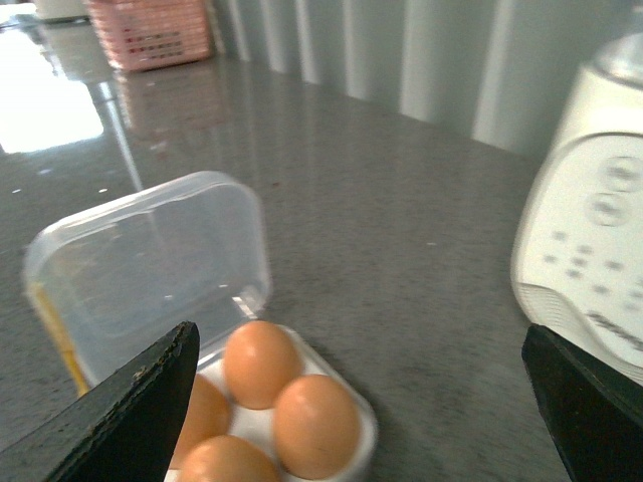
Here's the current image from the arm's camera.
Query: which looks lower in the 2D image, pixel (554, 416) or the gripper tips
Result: pixel (554, 416)
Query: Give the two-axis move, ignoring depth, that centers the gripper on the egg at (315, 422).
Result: 0.4in left and 3.2in down
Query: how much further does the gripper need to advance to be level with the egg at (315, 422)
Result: roughly 1.4in
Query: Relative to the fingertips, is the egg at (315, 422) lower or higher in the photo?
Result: lower
